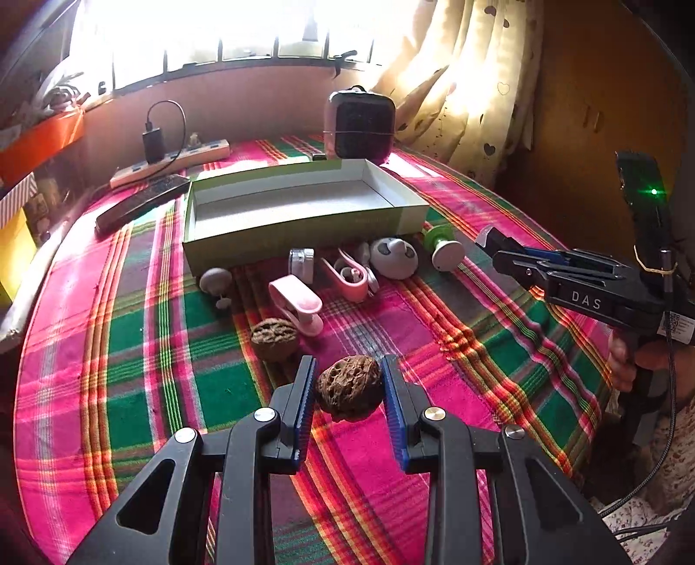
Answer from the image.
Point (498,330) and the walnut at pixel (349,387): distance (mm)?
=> 158mm
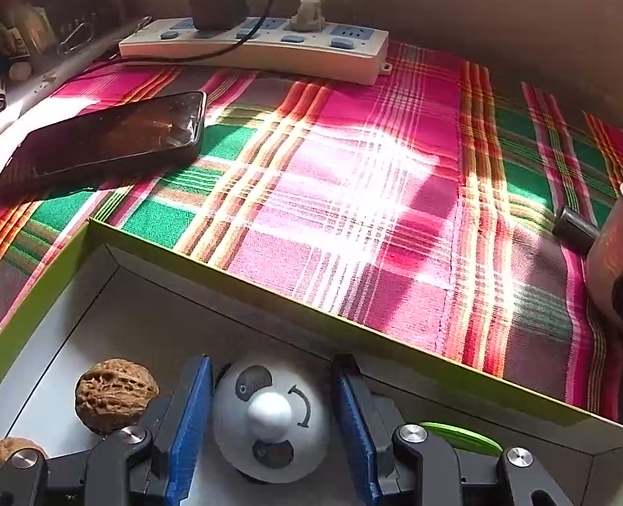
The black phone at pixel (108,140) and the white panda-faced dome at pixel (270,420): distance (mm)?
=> 203mm
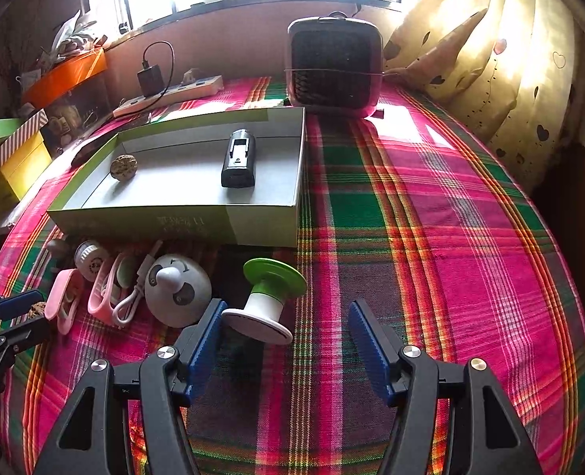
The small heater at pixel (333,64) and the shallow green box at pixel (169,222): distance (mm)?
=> 239mm
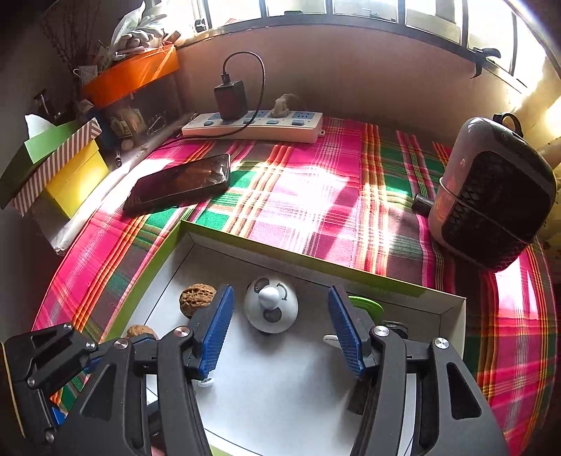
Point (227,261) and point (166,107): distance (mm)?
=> 481mm
